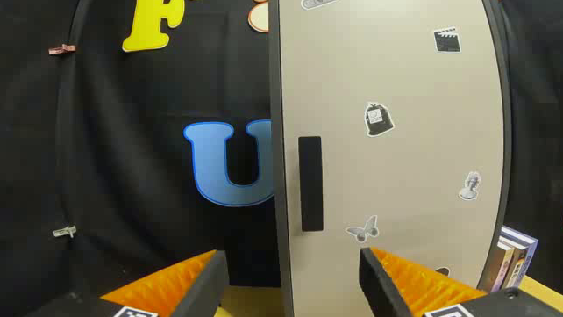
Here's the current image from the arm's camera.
Looking at this photo, what's the depth of point <199, 127>?
81.3 cm
From where this photo was taken, how far away is point <420, 225>?
36.9 cm
Estimate the camera's range to point <99, 285>.
81.3 cm
depth of point <248, 153>
82.4 cm
